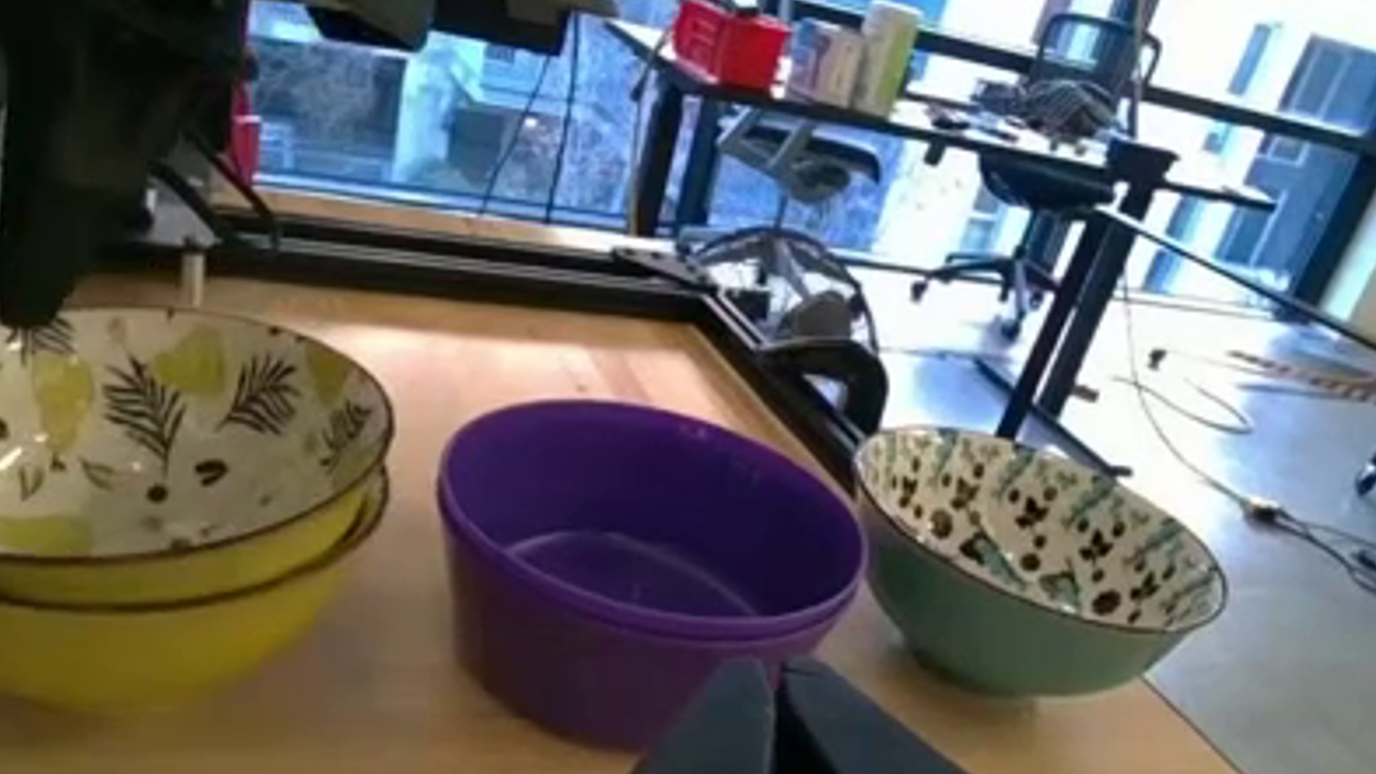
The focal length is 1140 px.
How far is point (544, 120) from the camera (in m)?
3.29
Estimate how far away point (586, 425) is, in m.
0.35
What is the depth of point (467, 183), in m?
3.34
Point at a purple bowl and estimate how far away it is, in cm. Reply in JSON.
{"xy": [645, 513], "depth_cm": 36.1}
